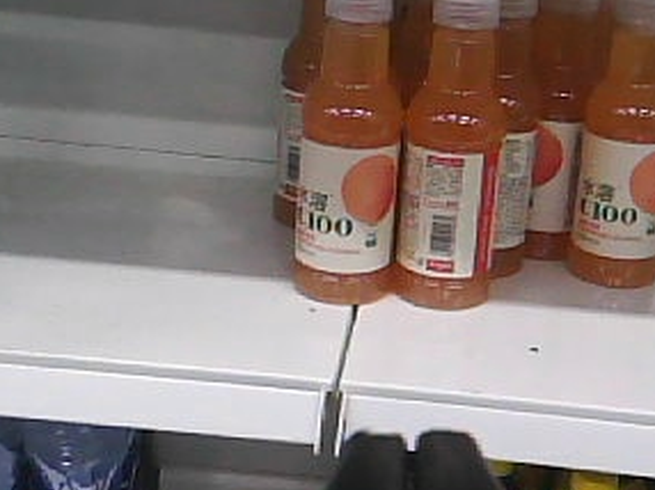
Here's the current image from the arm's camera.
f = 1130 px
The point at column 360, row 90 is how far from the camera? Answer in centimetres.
Looks like 68.4 cm.
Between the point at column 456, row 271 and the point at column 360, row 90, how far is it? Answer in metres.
About 0.130 m, straight-line.
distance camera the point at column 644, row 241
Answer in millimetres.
It's roughly 764 mm from the lens.
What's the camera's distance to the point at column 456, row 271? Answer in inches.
I'd estimate 28.1 in.
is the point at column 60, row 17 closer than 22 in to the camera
No
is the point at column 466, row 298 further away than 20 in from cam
Yes
